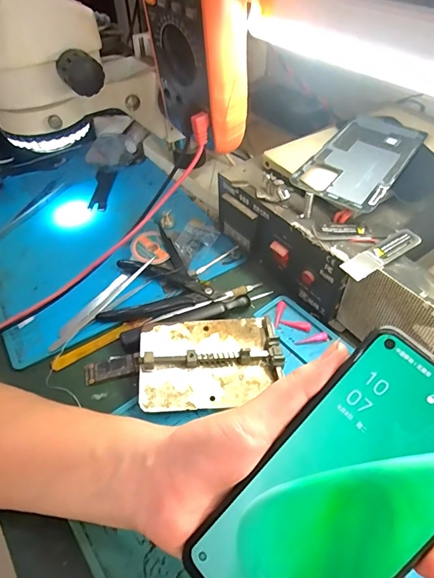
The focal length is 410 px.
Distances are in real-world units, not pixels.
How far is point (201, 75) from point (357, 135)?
0.18 meters

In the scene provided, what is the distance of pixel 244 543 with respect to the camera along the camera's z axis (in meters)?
0.20

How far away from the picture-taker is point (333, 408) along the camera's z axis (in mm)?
200

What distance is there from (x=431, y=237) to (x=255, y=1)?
10.79 inches

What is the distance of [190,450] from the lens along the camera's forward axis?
21.1 cm

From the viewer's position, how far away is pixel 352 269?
0.987 ft

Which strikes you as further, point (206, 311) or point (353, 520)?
point (206, 311)

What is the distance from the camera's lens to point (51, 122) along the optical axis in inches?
14.52

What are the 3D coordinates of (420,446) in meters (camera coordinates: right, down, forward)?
(0.090, 0.070, 0.186)

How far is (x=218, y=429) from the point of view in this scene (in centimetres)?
20.8

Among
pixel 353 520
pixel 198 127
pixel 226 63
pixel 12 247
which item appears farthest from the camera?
pixel 12 247

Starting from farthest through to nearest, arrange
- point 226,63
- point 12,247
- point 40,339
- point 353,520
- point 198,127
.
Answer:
point 12,247 > point 40,339 > point 198,127 > point 226,63 > point 353,520

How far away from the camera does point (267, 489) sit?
205 millimetres

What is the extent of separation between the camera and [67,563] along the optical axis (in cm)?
26.2

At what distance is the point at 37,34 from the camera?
0.31m

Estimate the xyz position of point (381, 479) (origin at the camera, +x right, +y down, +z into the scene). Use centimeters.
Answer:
(7.4, 8.6, 18.9)

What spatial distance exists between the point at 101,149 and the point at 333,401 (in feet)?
1.67

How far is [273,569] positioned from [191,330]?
19.4cm

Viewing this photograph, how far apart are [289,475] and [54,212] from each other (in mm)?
429

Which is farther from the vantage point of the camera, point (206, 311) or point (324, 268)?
point (206, 311)

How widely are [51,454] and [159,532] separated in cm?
7.5

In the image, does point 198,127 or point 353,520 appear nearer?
point 353,520

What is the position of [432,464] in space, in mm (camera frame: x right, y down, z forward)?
(94, 76, 183)
